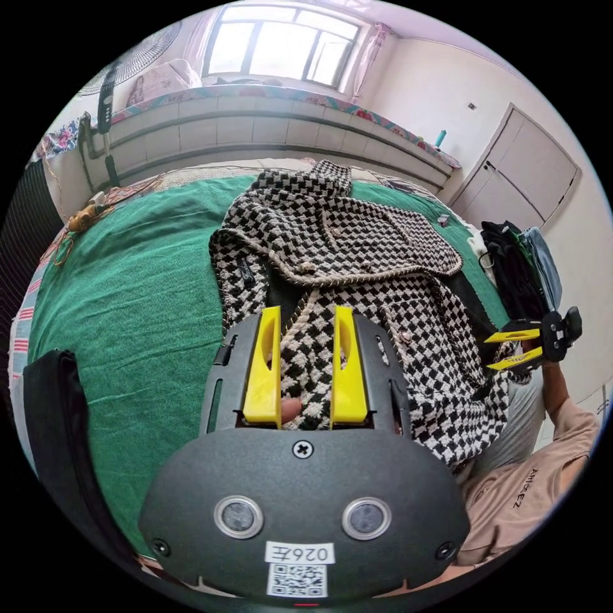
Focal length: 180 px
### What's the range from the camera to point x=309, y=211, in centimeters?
33.6 centimeters

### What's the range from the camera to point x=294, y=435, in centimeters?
4.9 centimeters

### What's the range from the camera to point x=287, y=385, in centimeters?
17.8 centimeters

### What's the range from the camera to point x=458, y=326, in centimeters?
30.4 centimeters

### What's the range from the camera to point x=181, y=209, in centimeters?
30.0 centimeters

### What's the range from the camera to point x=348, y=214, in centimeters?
37.2 centimeters

